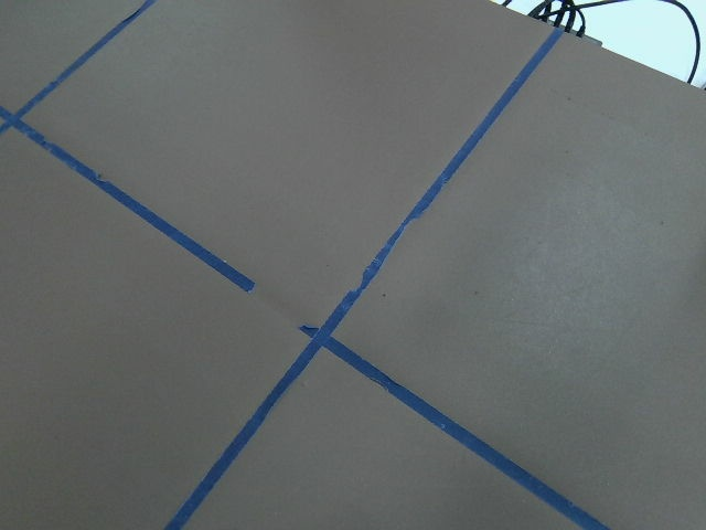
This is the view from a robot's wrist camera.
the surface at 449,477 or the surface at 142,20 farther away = surface at 142,20
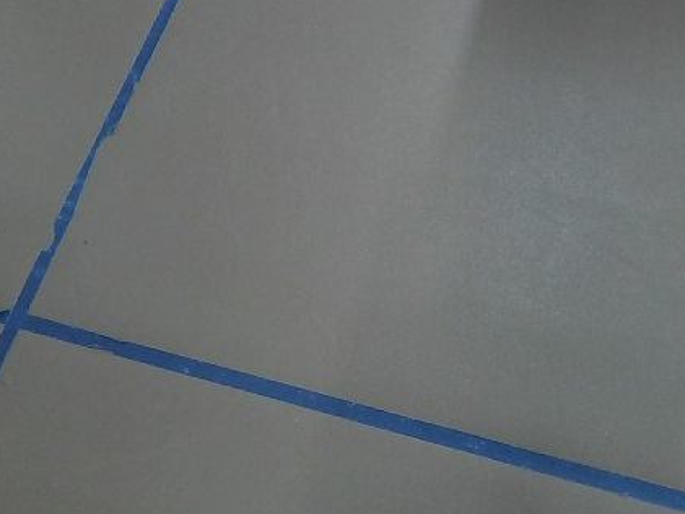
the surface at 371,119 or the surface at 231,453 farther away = surface at 371,119
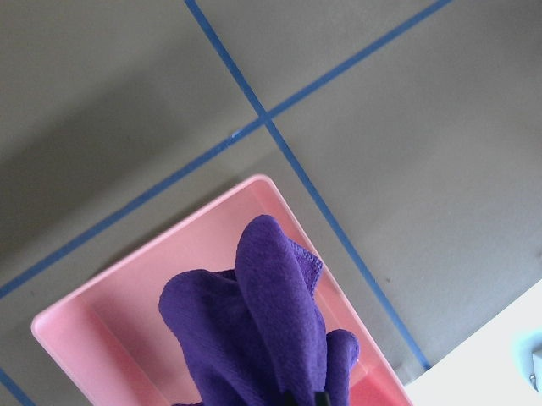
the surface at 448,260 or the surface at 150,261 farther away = surface at 448,260
